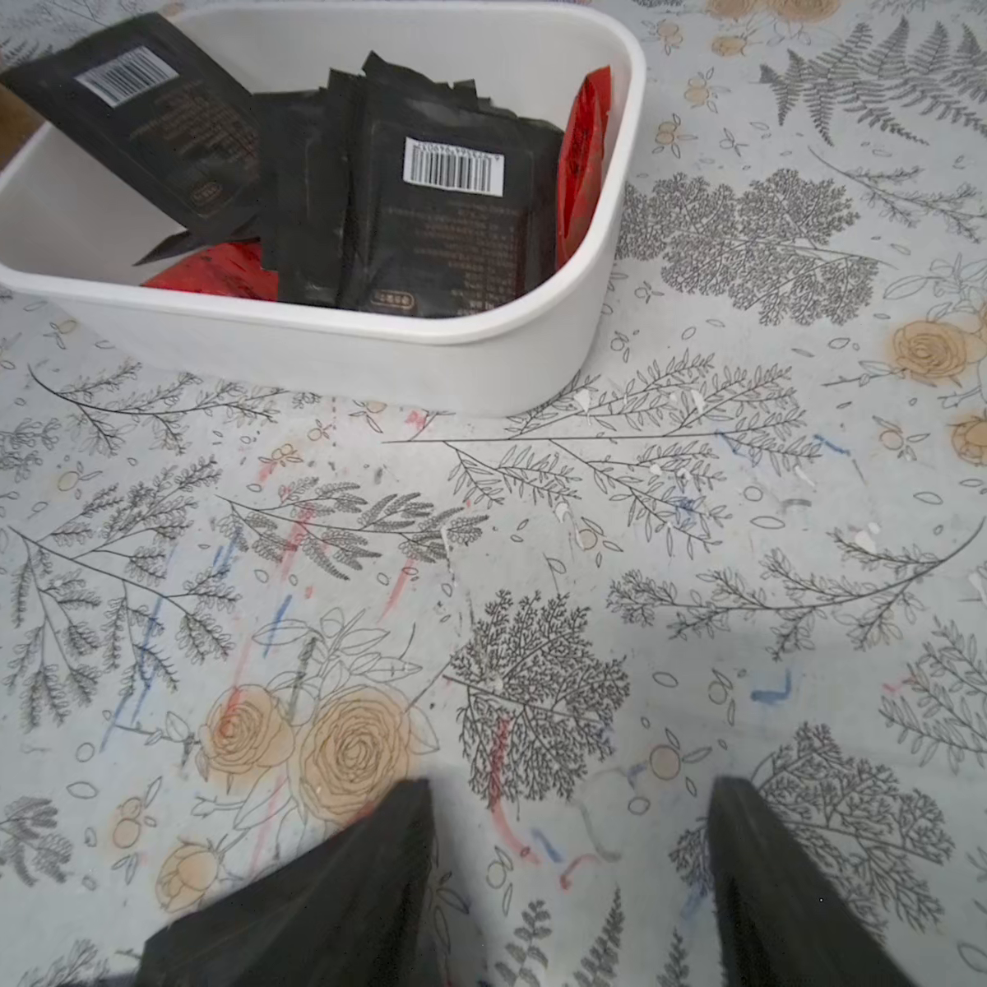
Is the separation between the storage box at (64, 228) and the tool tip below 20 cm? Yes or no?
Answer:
no
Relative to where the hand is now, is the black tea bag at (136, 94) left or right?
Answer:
left
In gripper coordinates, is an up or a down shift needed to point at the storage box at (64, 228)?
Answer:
up
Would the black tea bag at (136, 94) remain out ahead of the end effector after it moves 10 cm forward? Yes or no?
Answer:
yes
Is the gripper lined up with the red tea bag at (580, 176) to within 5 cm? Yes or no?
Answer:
no
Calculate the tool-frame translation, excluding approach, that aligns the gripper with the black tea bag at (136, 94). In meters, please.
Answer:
0.188 m left; 0.125 m up
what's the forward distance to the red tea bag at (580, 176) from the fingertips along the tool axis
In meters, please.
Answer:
0.169 m
